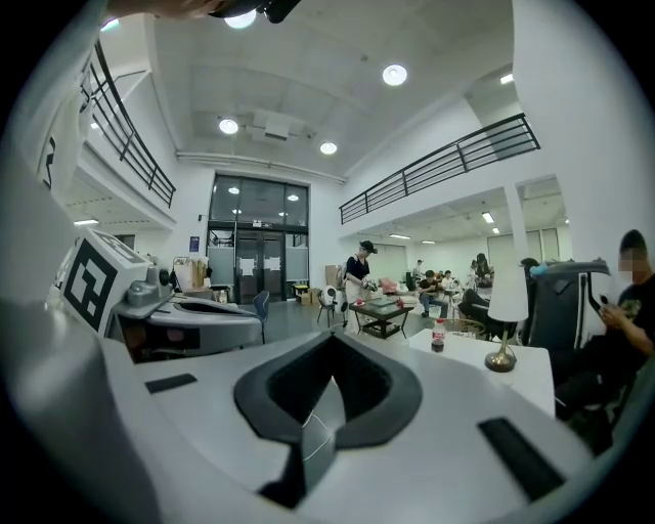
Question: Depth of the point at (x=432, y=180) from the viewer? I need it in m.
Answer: about 2.94m

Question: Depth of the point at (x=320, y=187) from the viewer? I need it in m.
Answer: about 6.05m

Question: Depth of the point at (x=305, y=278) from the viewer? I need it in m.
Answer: about 5.86m

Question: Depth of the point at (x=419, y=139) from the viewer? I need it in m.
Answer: about 3.16m

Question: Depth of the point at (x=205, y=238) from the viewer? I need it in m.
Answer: about 4.03m

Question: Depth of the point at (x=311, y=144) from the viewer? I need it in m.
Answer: about 4.69m

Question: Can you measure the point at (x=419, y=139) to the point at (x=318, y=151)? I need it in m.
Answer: about 3.53m

